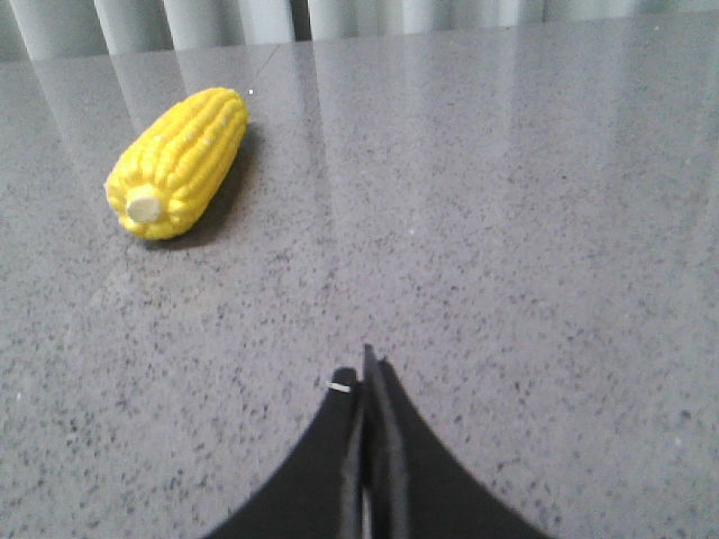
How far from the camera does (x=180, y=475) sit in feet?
0.558

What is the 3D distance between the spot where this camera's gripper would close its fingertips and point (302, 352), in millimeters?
99

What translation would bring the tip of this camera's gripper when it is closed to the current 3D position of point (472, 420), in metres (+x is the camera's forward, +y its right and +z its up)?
(0.062, 0.034, -0.021)

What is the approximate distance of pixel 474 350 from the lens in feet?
0.671

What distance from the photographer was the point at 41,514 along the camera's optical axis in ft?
0.535

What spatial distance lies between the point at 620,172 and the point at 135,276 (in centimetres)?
26.8

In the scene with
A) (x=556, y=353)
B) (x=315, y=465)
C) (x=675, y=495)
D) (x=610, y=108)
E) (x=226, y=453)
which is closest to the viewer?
(x=315, y=465)

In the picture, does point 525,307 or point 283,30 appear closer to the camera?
point 525,307

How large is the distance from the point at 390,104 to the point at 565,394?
1.055ft

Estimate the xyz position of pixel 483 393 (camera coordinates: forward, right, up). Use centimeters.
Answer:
(18.7, 4.3, -4.6)

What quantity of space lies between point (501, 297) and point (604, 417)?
0.067m

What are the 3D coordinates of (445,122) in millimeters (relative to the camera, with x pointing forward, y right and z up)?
(408, 66, 98)

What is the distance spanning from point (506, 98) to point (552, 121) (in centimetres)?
6.3

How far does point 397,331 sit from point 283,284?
0.062 meters

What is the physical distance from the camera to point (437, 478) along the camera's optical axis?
0.073 m

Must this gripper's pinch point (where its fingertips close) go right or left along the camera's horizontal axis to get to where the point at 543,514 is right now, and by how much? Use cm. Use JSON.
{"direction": "right", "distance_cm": 4.7}

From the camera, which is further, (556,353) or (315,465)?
(556,353)

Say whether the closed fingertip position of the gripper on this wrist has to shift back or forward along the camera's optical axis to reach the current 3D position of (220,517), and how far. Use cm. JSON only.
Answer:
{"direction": "forward", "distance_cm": 4.1}

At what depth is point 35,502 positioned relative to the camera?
16.7cm

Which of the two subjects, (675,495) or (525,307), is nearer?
(675,495)

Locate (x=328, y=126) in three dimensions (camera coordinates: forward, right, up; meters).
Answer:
(0.425, -0.021, 0.100)

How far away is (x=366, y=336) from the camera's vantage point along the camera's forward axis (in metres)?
0.216

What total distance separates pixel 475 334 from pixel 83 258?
7.93 inches

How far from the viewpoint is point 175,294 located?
0.825ft

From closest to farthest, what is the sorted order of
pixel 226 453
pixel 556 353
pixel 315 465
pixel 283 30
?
pixel 315 465 < pixel 226 453 < pixel 556 353 < pixel 283 30

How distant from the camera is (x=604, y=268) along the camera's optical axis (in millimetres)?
241

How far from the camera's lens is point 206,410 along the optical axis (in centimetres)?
19.1
